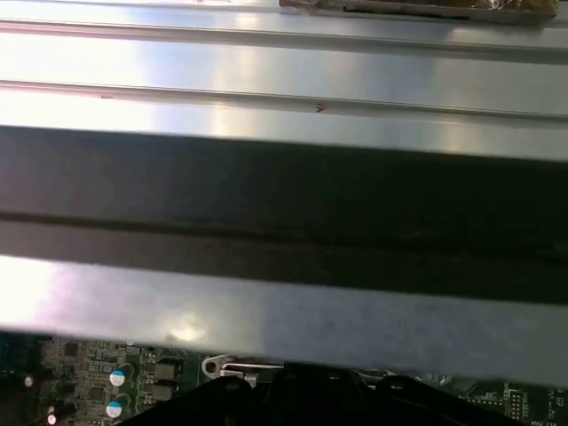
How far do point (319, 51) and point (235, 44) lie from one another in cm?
5.1

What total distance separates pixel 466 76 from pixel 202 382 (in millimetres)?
222

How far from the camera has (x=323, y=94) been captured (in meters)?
0.206

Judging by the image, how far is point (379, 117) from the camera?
203 millimetres

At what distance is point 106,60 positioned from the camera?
213 millimetres

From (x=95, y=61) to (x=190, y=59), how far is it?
0.193 feet

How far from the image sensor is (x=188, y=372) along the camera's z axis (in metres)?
0.177

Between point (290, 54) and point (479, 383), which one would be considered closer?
point (479, 383)

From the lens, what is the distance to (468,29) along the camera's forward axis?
20.3 cm

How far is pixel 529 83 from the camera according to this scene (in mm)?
200

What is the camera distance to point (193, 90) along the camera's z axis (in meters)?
0.210

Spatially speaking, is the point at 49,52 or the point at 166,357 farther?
the point at 49,52

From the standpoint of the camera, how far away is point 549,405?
6.57 inches

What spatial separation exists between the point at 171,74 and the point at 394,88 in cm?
13.3

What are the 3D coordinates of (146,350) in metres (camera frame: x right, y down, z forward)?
(-0.069, 0.068, 0.179)

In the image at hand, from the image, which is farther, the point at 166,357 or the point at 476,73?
the point at 476,73

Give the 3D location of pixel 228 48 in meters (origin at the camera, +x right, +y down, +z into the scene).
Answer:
(-0.032, -0.101, 0.211)
